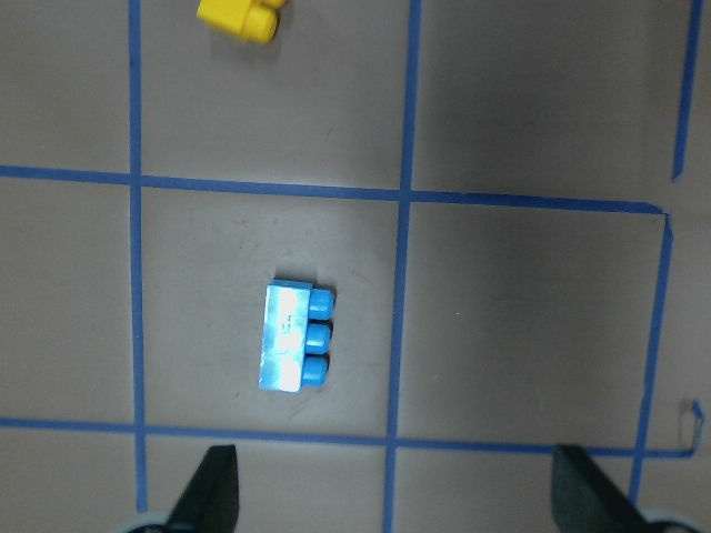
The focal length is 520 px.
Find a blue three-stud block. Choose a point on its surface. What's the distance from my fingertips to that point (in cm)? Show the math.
Where the fingertips would meet: at (398, 453), depth ≈ 16.0 cm
Blue three-stud block: at (294, 341), depth ≈ 44.9 cm
Forward = object depth − fingertip depth = 44.9 − 16.0 = 28.9 cm
Right of the fingertips ≈ -6.8 cm
Down from the fingertips ≈ 0.6 cm
Straight-line distance = √(forward² + right² + down²) = √(28.9² + (-6.8)² + 0.6²) = 29.7 cm
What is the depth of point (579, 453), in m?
0.14
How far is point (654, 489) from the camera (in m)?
0.51
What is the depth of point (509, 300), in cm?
47.6
